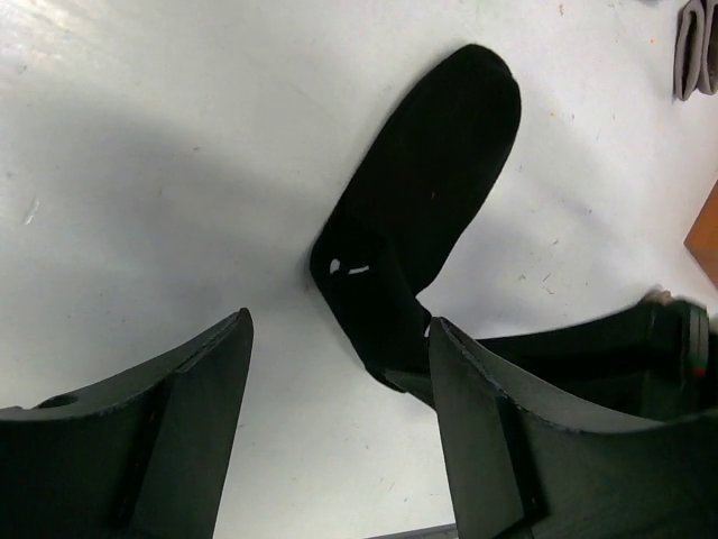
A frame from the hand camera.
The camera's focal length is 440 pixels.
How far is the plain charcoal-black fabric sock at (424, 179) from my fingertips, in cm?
10.9 cm.

